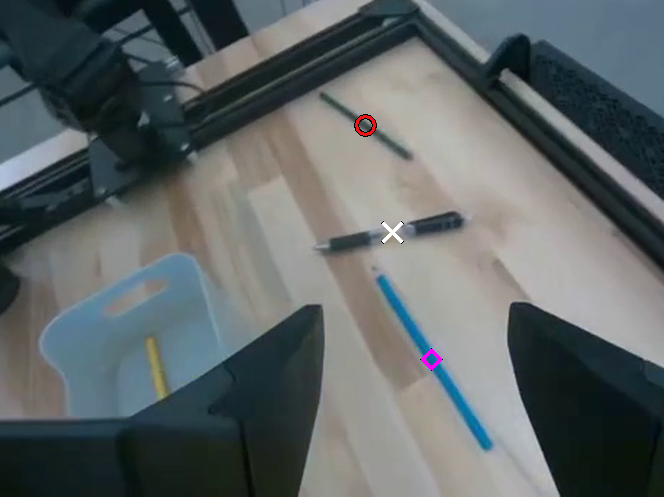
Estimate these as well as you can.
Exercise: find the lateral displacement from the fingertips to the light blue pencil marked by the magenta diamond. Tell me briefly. 35 mm right, more or less.
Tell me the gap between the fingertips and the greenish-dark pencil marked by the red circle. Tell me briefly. Looks like 429 mm.
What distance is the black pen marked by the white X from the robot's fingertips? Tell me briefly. 325 mm, roughly.
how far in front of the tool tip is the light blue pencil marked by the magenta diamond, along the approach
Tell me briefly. 209 mm in the pointing direction.
